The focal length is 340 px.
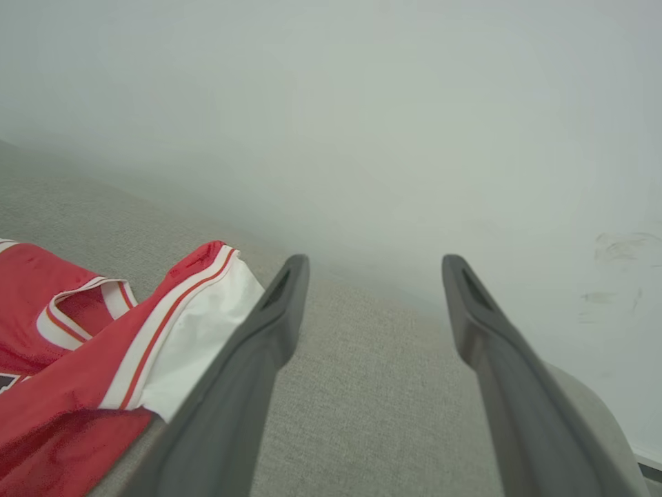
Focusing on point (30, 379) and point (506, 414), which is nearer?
point (506, 414)

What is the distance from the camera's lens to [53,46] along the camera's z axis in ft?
1.913

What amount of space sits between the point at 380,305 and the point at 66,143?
69.1cm

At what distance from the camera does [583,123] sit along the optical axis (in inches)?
14.58

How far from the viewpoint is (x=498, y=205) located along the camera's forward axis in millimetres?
456

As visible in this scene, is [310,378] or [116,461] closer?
[116,461]

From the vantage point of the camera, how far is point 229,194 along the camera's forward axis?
23.94 inches

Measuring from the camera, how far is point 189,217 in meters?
0.451

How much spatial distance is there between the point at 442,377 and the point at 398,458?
0.097 metres

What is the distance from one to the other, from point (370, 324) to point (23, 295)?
291mm

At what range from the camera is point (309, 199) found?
558 mm

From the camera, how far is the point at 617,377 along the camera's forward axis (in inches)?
20.63

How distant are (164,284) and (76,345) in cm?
7.0

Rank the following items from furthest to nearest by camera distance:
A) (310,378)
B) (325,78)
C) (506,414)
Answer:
(325,78) > (310,378) > (506,414)

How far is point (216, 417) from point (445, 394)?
0.291m

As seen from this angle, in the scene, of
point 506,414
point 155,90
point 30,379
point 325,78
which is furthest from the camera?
point 155,90

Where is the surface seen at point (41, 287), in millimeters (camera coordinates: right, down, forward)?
(-227, 31, 283)

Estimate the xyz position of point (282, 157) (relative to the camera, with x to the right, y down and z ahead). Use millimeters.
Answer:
(-75, -142, 537)

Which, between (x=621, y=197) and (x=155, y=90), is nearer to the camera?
(x=621, y=197)

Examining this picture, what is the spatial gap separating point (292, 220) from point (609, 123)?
1.557 feet

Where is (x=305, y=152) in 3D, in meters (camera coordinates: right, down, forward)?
(-0.037, -0.147, 0.520)

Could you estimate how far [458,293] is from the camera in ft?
0.287

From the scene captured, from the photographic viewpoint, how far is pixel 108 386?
0.715ft
